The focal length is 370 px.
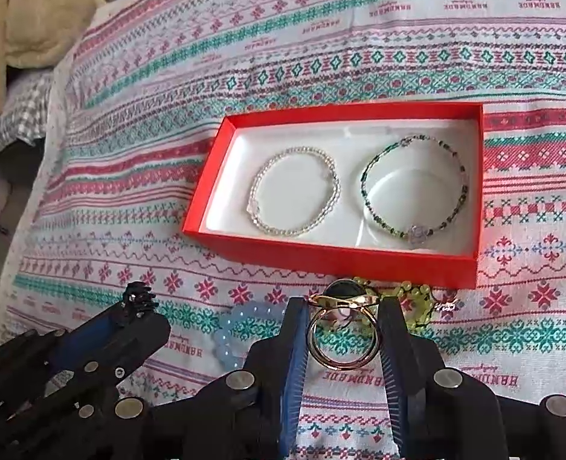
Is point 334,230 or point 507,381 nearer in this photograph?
point 507,381

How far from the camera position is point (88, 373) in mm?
142

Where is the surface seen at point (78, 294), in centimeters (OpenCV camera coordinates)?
(-21.1, 6.6, 33.4)

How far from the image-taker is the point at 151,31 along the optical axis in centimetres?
46.7

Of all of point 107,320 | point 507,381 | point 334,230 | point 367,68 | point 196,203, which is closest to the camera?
point 507,381

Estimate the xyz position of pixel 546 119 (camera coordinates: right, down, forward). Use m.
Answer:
(0.176, -0.075, 0.197)

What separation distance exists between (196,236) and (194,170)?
0.347 feet

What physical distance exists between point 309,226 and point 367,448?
13.8 cm

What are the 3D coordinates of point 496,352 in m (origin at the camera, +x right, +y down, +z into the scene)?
(0.109, 0.066, 0.163)

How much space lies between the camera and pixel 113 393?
0.14 m

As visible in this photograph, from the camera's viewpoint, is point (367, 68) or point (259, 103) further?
point (259, 103)

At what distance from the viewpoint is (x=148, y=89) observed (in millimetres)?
417

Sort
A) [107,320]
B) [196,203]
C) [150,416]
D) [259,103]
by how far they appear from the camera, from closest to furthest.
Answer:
[150,416] → [107,320] → [196,203] → [259,103]

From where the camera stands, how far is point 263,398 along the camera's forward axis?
3.10 inches

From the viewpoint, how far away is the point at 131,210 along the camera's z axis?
1.112 feet

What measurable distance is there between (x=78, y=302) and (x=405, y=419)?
0.35m

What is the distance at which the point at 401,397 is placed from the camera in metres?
0.07

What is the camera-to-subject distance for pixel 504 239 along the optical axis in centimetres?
19.3

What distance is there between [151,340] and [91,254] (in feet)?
0.68

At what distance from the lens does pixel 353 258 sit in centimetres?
18.8

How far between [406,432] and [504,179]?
200 millimetres

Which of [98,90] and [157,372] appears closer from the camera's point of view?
[157,372]

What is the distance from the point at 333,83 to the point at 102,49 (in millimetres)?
469
